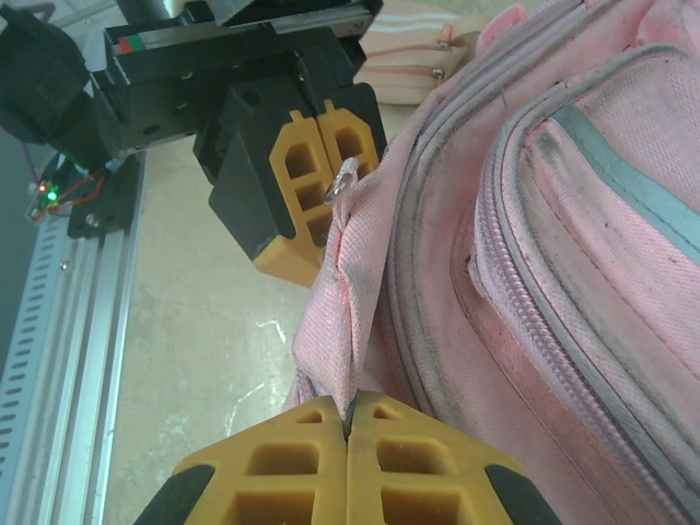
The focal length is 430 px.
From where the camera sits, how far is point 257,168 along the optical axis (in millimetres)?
127

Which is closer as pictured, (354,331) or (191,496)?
(191,496)

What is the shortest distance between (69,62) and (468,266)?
392mm

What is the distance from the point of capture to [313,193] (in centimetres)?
13.8

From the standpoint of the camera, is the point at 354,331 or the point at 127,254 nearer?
the point at 354,331

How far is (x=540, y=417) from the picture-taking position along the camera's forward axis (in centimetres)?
14.7

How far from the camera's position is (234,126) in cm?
13.3

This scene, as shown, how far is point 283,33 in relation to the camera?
0.136 m

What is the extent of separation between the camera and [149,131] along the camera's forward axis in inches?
5.32

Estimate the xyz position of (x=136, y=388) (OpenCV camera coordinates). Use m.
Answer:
(-0.168, 0.102, 0.340)

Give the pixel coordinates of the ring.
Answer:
[341, 185]

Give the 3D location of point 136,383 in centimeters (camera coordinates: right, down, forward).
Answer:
(-16.9, 9.9, 34.2)

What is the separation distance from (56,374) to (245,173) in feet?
1.140

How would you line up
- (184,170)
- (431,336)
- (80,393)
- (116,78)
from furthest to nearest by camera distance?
1. (184,170)
2. (80,393)
3. (431,336)
4. (116,78)

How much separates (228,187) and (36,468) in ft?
1.102

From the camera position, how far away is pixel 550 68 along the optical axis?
0.189 metres

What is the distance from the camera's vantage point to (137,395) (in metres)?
0.337

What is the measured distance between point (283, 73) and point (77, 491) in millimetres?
344
